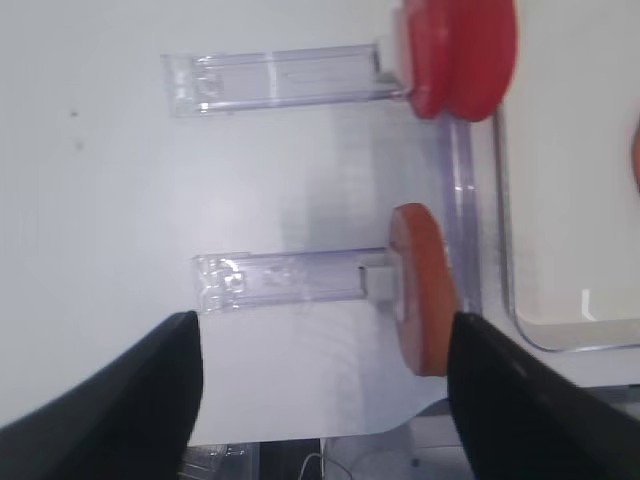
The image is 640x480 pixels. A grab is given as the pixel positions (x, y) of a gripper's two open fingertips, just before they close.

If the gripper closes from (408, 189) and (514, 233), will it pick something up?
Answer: No

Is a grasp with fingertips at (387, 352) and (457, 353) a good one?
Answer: Yes

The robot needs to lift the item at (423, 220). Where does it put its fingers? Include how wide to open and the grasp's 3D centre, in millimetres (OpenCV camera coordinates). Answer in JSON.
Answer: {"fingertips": [[376, 242], [461, 297]], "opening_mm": 53, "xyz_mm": [51, 27, 254]}

